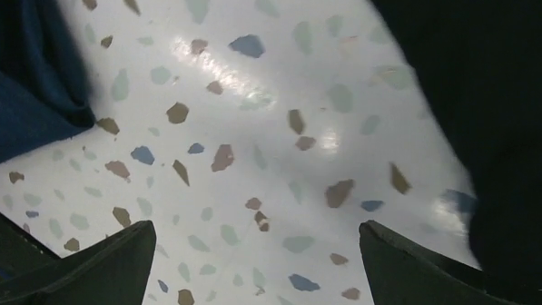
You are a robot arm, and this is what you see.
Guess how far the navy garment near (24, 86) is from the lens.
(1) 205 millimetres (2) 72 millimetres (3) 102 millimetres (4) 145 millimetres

(1)

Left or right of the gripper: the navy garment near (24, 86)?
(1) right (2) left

(2)

